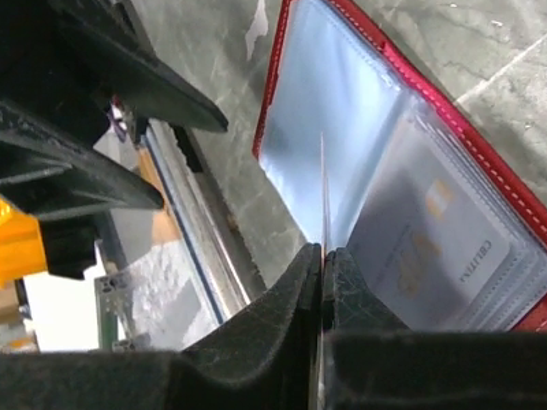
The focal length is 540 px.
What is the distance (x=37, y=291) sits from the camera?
2.625 metres

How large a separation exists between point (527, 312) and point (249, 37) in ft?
0.660

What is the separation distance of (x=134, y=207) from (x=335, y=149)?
8.5 centimetres

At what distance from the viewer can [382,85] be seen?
0.170 meters

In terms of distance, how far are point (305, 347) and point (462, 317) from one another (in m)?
0.083

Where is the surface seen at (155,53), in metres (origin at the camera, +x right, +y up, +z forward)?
(-0.093, 0.121, 0.443)

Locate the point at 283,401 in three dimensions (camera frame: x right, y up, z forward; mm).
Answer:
(1, -20, 57)

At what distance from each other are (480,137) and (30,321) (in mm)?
3136

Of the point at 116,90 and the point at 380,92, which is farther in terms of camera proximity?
the point at 116,90

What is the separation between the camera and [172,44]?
396 mm

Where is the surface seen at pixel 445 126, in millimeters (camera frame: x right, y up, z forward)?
(51, 23, 155)

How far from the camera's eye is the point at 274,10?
0.815 ft

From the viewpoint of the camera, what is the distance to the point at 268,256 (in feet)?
1.020

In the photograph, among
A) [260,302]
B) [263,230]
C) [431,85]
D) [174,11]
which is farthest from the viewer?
[174,11]

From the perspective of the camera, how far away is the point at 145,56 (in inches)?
8.74

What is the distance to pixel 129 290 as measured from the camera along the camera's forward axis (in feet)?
2.656

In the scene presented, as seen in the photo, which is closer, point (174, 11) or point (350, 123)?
point (350, 123)

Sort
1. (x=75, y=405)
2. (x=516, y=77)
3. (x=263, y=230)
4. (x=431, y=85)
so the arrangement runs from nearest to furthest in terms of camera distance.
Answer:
(x=75, y=405) → (x=516, y=77) → (x=431, y=85) → (x=263, y=230)

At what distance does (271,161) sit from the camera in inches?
10.03

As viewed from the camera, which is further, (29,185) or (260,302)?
(29,185)

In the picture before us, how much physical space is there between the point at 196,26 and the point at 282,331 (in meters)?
0.296

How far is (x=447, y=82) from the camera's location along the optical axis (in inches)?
6.20

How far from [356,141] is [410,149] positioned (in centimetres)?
3.0
